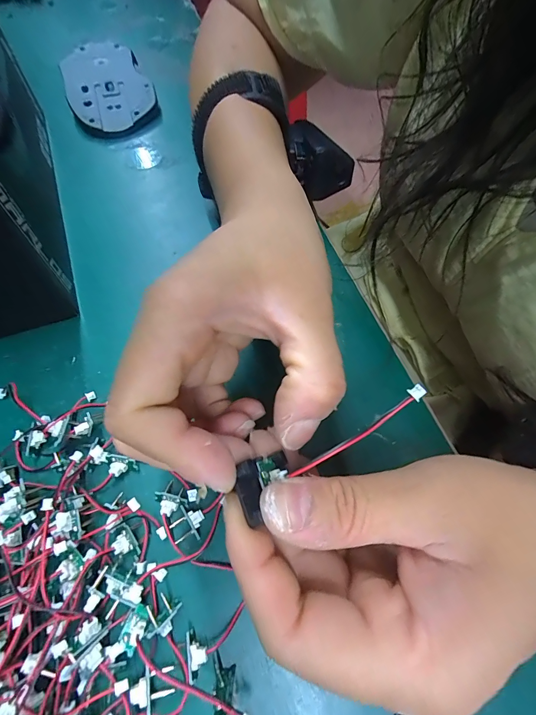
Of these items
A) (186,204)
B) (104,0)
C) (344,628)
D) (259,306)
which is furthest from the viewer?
(104,0)

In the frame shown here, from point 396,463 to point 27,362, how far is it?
0.702 ft

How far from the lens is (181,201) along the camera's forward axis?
257 mm

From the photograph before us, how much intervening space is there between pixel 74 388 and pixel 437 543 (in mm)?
184

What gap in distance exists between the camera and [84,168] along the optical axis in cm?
27.5

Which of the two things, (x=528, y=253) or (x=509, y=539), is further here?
(x=528, y=253)

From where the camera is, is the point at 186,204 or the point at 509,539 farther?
the point at 186,204

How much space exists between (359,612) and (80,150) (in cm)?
36.4

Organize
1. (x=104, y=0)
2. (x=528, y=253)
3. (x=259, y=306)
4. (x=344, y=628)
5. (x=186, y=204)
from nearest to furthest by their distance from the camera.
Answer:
(x=344, y=628)
(x=259, y=306)
(x=528, y=253)
(x=186, y=204)
(x=104, y=0)

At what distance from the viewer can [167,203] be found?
0.255m

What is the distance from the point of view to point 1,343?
0.200 m

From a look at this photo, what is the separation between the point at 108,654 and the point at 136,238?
0.766 ft

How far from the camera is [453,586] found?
88mm

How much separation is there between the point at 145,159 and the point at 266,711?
13.81 inches

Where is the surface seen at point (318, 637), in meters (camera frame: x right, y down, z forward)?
(0.013, 0.073, 0.087)

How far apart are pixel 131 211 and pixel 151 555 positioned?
227mm

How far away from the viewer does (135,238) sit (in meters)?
0.243

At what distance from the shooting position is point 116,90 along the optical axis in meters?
0.303

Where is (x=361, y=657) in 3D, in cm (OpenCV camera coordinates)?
(2.3, 7.5, 8.4)

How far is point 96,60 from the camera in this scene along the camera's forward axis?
31.2 centimetres

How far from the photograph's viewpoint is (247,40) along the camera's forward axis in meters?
0.213

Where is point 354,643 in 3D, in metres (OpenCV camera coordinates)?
(0.022, 0.073, 0.085)
